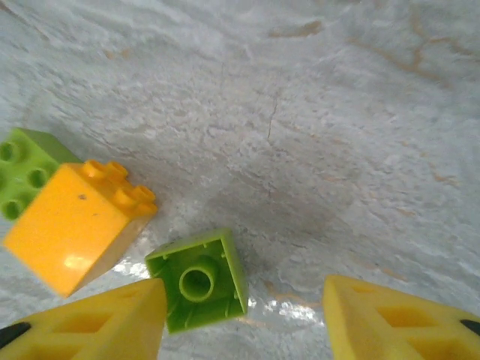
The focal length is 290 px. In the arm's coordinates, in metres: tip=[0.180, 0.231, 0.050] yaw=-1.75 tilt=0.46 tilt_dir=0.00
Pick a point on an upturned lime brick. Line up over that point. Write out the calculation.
Upturned lime brick: pixel (199, 279)
Where the gripper would land: (251, 260)
Gap right in the image ≈ -0.020 m
Gap up in the image ≈ -0.005 m
Image right, in the arm's axes = (cos(yaw), sin(yaw)) = (cos(-1.75), sin(-1.75)) = (-0.178, -0.984)
Image up, in the arm's axes = (-sin(yaw), cos(yaw)) = (0.984, -0.178)
Move = gap right × image right + gap up × image up = -0.020 × (-0.178, -0.984) + (-0.005) × (0.984, -0.178) = (-0.001, 0.021) m
Target = tip + move = (0.180, 0.231) + (-0.001, 0.021) = (0.179, 0.252) m
Distance to move = √((-0.001)² + 0.021²) = 0.021 m
Lined up already (within 0.02 m)? 0.021 ≥ 0.02, so no
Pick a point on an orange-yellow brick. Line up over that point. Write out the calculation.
Orange-yellow brick: pixel (74, 225)
Where the gripper would land: (251, 260)
Gap right in the image ≈ -0.060 m
Gap up in the image ≈ 0.021 m
Image right, in the arm's axes = (cos(yaw), sin(yaw)) = (cos(-1.75), sin(-1.75)) = (-0.178, -0.984)
Image up, in the arm's axes = (-sin(yaw), cos(yaw)) = (0.984, -0.178)
Move = gap right × image right + gap up × image up = -0.060 × (-0.178, -0.984) + 0.021 × (0.984, -0.178) = (0.031, 0.055) m
Target = tip + move = (0.180, 0.231) + (0.031, 0.055) = (0.211, 0.286) m
Distance to move = √(0.031² + 0.055²) = 0.063 m
Lined up already (within 0.02 m)? 0.063 ≥ 0.02, so no
